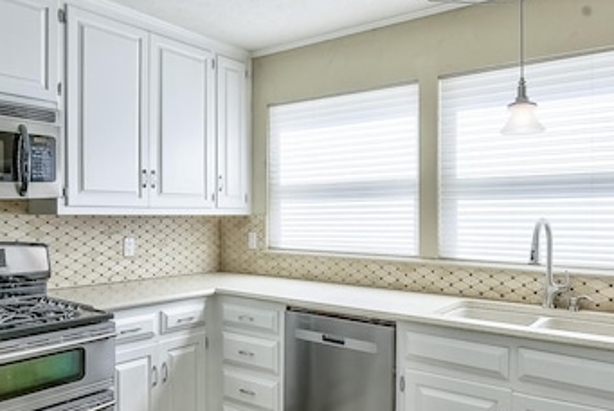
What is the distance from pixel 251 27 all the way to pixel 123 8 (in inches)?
28.5

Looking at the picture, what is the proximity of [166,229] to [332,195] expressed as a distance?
1.10 metres

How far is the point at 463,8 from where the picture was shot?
2.75m

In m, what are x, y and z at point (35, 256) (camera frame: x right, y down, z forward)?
(-1.32, 0.25, 2.53)

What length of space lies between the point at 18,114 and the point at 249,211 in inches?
63.8

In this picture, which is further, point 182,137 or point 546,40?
point 182,137

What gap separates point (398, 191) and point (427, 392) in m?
1.20

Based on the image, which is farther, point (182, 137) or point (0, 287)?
point (182, 137)

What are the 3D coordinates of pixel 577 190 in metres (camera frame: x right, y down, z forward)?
(1.26, -0.07, 2.43)

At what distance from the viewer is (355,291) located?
9.53 ft

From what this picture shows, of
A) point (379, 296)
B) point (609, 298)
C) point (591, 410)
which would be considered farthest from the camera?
point (379, 296)

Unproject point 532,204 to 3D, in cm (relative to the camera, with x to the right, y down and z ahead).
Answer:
(110, 0, 255)

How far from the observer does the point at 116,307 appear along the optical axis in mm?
2403

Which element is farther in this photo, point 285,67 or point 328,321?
point 285,67

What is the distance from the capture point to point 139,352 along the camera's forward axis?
2.53 m

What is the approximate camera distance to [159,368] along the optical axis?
2.63 m

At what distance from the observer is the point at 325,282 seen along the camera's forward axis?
322 centimetres

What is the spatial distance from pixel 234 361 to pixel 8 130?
159 centimetres

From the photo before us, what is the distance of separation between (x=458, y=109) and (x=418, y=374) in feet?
4.59

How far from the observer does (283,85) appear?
137 inches

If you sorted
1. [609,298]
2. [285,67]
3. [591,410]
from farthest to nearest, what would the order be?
[285,67] → [609,298] → [591,410]

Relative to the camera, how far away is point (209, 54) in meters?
3.31

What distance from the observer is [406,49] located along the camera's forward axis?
295 cm
